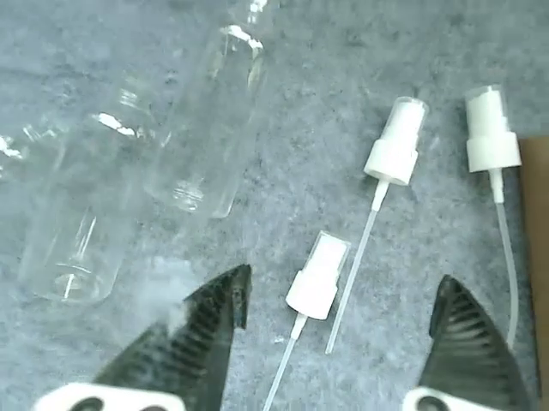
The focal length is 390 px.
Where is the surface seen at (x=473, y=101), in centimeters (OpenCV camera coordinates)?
(9.5, -5.3, 19.6)

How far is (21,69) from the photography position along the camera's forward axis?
0.21 meters

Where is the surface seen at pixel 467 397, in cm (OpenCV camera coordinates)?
(3.5, 3.7, 7.5)

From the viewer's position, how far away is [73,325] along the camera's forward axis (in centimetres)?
21.3

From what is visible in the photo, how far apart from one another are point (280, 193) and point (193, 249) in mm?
56

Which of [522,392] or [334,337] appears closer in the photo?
[522,392]

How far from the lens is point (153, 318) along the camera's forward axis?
21.2 centimetres

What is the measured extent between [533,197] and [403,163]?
70mm

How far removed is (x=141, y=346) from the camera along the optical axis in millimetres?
85

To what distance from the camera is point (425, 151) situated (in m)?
0.21

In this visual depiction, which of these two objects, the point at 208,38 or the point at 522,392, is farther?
the point at 208,38

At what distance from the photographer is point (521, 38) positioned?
206mm

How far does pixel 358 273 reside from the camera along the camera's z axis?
20.9cm

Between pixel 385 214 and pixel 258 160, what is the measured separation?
7.4 cm

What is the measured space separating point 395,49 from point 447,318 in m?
0.16

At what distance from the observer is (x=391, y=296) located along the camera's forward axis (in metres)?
0.21

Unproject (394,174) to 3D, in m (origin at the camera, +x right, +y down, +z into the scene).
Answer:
(0.053, -0.015, 0.187)

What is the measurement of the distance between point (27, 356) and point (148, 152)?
13.2 centimetres

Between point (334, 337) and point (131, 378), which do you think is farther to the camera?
point (334, 337)

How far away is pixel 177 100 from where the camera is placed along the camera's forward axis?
8.14 inches

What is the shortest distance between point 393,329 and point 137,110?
18.2cm
